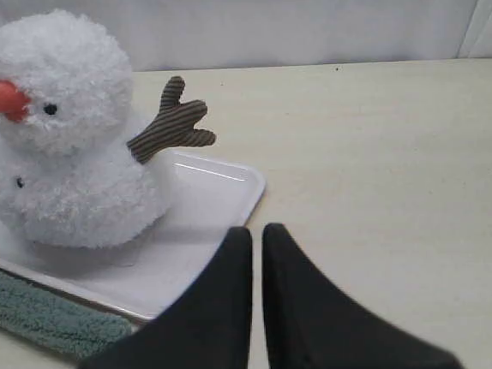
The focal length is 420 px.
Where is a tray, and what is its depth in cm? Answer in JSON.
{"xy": [216, 192], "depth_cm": 42.8}
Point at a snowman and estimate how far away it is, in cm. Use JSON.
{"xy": [62, 133], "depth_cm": 27.2}
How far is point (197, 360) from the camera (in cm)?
5.5
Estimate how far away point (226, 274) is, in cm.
8.7
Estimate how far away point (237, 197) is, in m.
0.420
